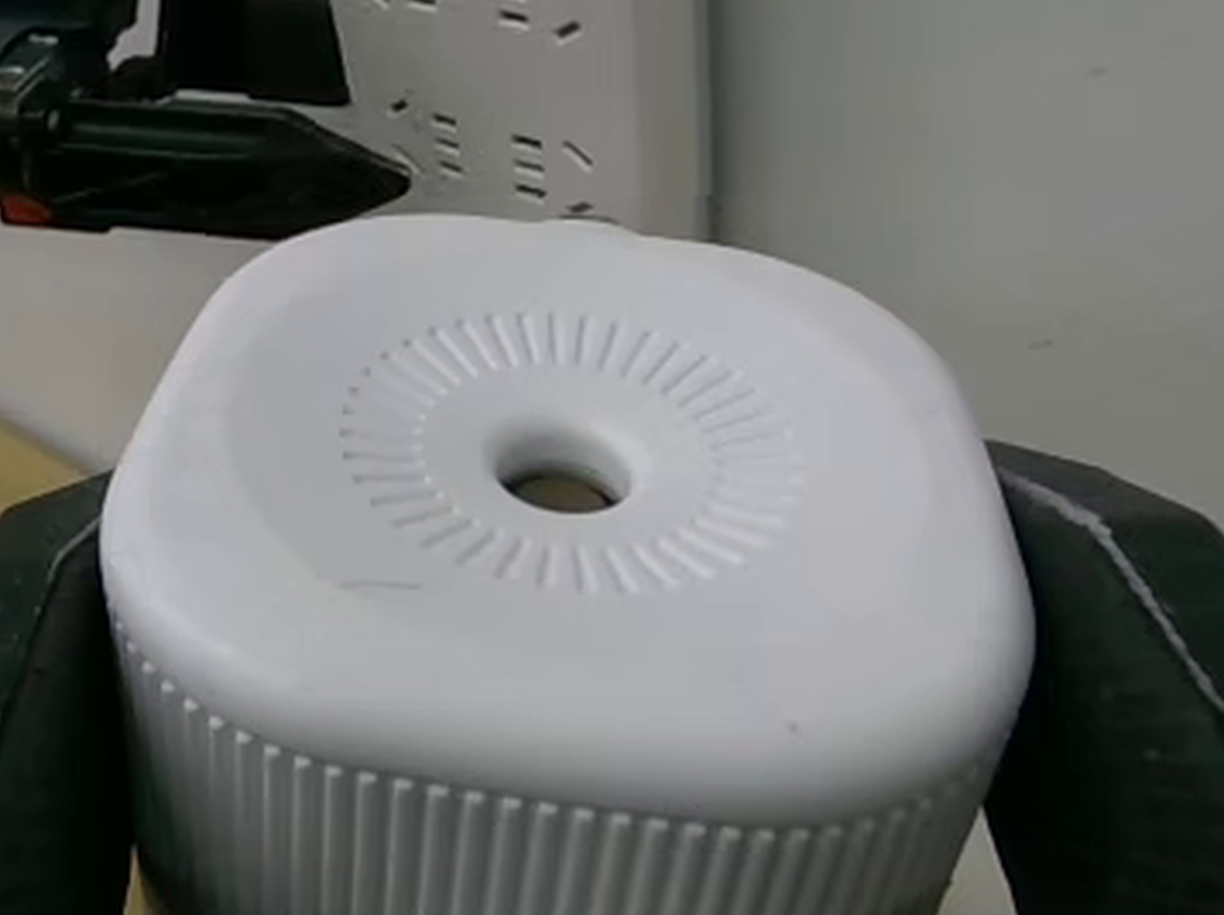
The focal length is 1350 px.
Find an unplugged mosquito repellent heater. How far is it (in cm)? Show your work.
Position in the image: (574, 618)
Edges: (112, 605), (989, 781)
Span in the image = √((989 − 112)² + (781 − 605)²) = 894 px
True span ≈ 4.8 cm
Distance = focal length × true span ÷ span in the image = 1350 × 4.8 ÷ 894 = 7.2 cm
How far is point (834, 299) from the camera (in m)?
0.10
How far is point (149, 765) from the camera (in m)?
0.08
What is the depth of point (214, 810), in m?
0.07
